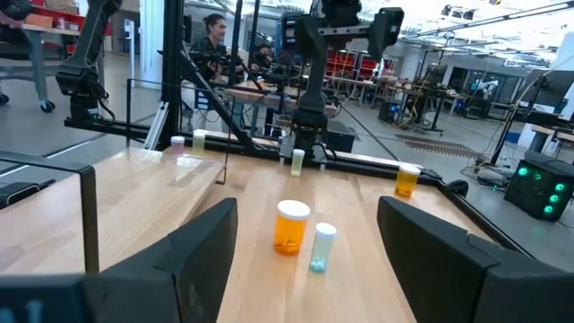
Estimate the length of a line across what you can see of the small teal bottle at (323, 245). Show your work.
True size ≈ 6.9 cm
Edges: (319, 273), (327, 223)
Size in the image = sqrt((327 - 319)^2 + (273 - 223)^2) = 51 px
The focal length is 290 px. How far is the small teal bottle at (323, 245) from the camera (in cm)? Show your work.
Depth = focal length * true size / size in the image = 290 * 6.9 / 51 = 39.2 cm
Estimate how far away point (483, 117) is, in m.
4.853
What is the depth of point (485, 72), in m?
4.825
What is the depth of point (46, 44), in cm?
392.5
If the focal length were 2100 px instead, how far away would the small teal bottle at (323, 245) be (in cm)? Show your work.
Depth = focal length * true size / size in the image = 2100 * 6.9 / 51 = 284.1 cm
